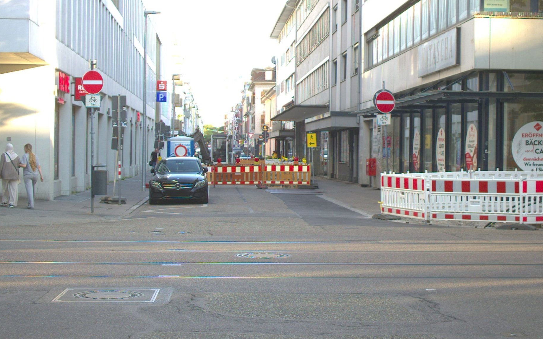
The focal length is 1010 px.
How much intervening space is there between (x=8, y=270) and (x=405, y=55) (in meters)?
25.6

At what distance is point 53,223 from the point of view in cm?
2255

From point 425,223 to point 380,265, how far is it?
10.2m

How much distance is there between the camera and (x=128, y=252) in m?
15.6

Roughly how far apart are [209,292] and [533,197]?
11.7m

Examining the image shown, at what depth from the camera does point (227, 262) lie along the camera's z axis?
14.5m

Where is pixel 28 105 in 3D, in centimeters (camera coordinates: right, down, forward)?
(-687, -179, 2861)

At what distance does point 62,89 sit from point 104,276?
55.2 ft

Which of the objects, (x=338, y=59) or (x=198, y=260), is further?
(x=338, y=59)

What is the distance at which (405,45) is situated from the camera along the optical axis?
123 ft

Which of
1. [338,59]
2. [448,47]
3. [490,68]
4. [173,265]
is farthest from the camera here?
[338,59]

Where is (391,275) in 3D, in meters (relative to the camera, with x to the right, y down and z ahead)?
(1.57, 1.38, 13.24)

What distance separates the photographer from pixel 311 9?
7745cm

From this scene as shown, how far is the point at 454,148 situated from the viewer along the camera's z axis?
30.7 metres

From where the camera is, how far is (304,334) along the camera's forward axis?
339 inches

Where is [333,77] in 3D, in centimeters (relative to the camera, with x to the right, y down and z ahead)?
(381, -563, 6250)

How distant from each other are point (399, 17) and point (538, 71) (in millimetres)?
12912

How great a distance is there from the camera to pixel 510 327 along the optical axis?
364 inches

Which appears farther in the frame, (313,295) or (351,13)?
(351,13)

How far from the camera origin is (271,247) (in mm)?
17211

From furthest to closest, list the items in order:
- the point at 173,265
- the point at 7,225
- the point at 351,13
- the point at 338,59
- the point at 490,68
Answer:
the point at 338,59, the point at 351,13, the point at 490,68, the point at 7,225, the point at 173,265

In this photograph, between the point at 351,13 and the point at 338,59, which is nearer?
the point at 351,13

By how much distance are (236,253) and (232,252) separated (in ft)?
0.53
